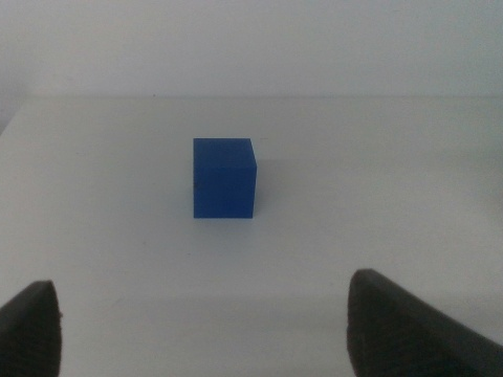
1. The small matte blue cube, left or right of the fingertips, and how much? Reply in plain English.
Estimate: 2.2cm to the right.
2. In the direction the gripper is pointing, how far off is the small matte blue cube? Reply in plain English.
26.1cm.
